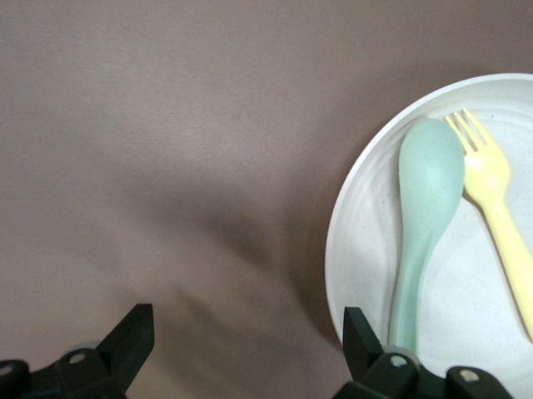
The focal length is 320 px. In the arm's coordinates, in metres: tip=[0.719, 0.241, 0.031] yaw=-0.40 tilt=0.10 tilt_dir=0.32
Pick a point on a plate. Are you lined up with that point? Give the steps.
Plate: at (366, 250)
Where the gripper would land: (248, 304)
Error right in the image ≈ 0.071 m
Error up in the image ≈ 0.031 m
Image right, in the arm's axes = (cos(yaw), sin(yaw)) = (cos(-0.40), sin(-0.40)) = (0.921, -0.389)
Image up, in the arm's axes = (-sin(yaw), cos(yaw)) = (0.389, 0.921)
Move = error right × image right + error up × image up = 0.071 × (0.921, -0.389) + 0.031 × (0.389, 0.921) = (0.077, 0.001) m
New position = tip + move = (0.719, 0.241) + (0.077, 0.001) = (0.796, 0.242) m
Distance to move = √(0.077² + 0.001²) = 0.077 m
Lined up (within 0.02 m)? 0.077 ≥ 0.02, so no
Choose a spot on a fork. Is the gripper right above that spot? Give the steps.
Fork: at (500, 200)
Where the gripper would land: (248, 304)
Error right in the image ≈ 0.149 m
Error up in the image ≈ 0.060 m
Image right, in the arm's axes = (cos(yaw), sin(yaw)) = (cos(-0.40), sin(-0.40)) = (0.921, -0.389)
Image up, in the arm's axes = (-sin(yaw), cos(yaw)) = (0.389, 0.921)
Move = error right × image right + error up × image up = 0.149 × (0.921, -0.389) + 0.060 × (0.389, 0.921) = (0.161, -0.003) m
New position = tip + move = (0.719, 0.241) + (0.161, -0.003) = (0.880, 0.238) m
Distance to move = √(0.161² + (-0.003)²) = 0.161 m
Lined up (within 0.02 m)? 0.161 ≥ 0.02, so no
